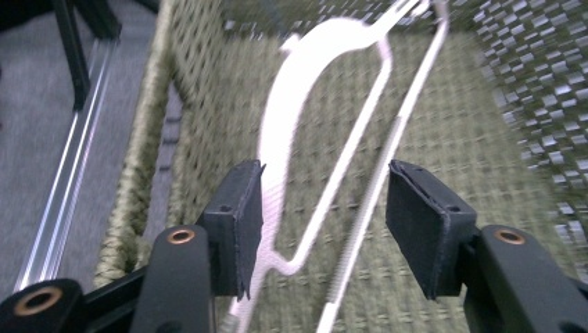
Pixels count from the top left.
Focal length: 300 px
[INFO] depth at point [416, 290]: 8 inches
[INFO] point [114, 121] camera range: 39 inches
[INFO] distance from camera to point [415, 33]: 12 inches
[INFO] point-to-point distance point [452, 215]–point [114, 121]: 44 inches
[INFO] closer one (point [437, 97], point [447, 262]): point [447, 262]
